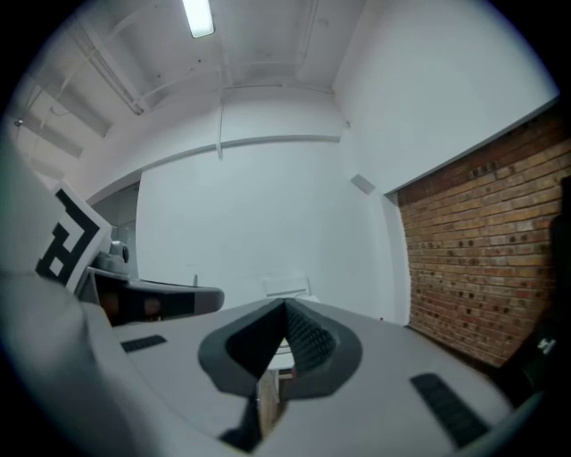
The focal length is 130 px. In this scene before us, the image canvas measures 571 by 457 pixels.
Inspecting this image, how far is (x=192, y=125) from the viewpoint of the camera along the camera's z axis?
1.079 meters

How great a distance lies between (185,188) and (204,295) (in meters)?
1.316

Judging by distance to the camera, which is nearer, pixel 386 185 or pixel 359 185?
pixel 386 185

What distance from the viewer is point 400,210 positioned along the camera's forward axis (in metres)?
1.012

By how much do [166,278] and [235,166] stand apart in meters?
1.179

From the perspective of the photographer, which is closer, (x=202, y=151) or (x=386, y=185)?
(x=386, y=185)

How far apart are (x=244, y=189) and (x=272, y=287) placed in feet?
2.712

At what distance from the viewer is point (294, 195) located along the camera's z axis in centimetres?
111.5

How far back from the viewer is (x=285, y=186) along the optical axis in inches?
44.01

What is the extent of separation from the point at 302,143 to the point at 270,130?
12.93 inches

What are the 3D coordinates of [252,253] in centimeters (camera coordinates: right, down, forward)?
(-25.6, 18.8, 102.0)

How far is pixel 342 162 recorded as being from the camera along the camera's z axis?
1.211 metres

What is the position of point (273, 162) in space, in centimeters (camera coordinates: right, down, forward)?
(-11.3, -61.3, 114.4)

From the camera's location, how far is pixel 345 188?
1170mm

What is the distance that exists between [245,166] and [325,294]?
1295 millimetres

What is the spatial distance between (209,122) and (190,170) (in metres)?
0.576

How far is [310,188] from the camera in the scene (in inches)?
44.73

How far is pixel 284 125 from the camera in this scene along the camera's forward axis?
1.150 meters

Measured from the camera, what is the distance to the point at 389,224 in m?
1.006

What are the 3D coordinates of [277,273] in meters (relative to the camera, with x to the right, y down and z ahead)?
(-0.062, 0.339, 1.015)
